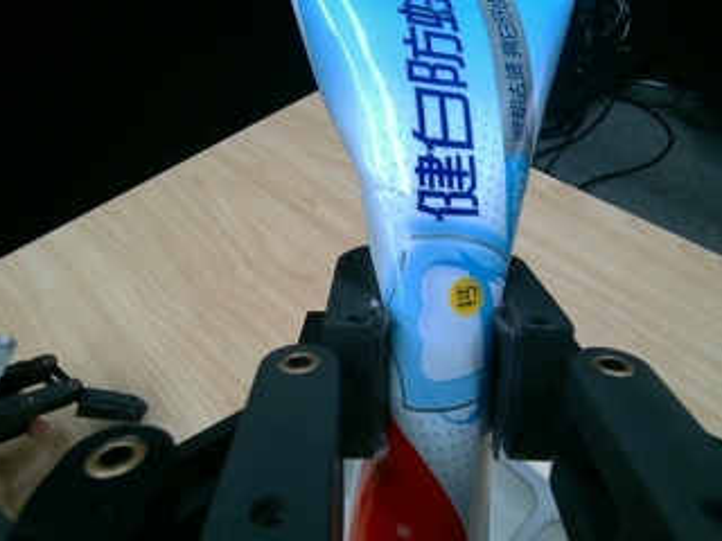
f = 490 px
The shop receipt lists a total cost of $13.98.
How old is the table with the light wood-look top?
Can't tell from the photo
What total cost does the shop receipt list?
The receipt lists a total cost of $13.98.
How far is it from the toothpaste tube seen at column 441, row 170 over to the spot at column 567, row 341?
About 3.4 centimeters apart.
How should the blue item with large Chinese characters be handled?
Grip it gently so its contents aren't squeezed out.
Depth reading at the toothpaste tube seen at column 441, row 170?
8.1 centimeters, roughly.
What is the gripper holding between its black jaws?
A toothpaste tube
